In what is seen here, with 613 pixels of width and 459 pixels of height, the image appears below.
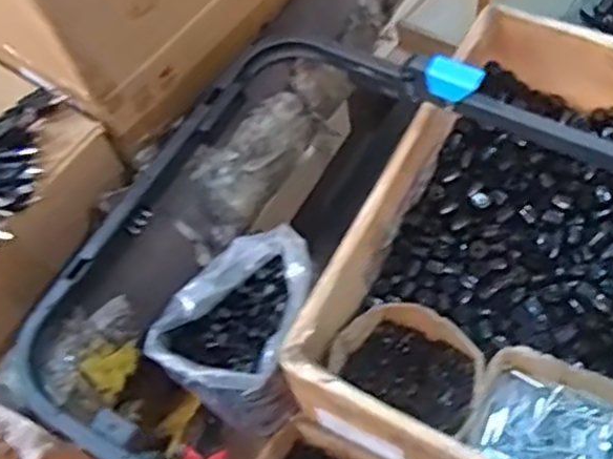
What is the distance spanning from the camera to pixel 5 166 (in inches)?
31.10

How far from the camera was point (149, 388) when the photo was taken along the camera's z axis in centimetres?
87.8

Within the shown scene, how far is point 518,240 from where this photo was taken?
0.89 m

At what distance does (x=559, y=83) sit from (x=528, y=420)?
0.44m

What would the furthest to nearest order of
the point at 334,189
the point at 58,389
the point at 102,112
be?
the point at 334,189, the point at 102,112, the point at 58,389

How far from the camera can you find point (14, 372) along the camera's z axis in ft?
2.43

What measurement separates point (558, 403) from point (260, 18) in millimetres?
580

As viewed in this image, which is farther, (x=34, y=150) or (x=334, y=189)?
(x=334, y=189)

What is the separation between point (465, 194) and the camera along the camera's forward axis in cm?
92.1

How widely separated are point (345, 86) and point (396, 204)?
16.2cm

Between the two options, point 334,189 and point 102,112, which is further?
point 334,189

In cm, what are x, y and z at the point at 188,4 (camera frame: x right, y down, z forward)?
(-12.7, -24.3, 81.5)

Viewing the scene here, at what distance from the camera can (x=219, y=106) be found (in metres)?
0.83

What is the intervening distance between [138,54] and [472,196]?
42.7cm

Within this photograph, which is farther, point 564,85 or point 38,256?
point 564,85

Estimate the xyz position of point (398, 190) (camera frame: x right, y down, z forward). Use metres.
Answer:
(0.106, -0.045, 0.846)

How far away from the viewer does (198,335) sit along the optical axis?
0.81 metres

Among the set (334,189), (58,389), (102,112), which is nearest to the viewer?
(58,389)

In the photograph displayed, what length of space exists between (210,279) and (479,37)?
0.44 m

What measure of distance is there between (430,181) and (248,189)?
0.791 feet

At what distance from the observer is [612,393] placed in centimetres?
75.6

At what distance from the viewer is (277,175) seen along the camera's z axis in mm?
877

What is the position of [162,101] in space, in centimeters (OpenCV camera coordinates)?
(-16.5, -14.8, 87.2)
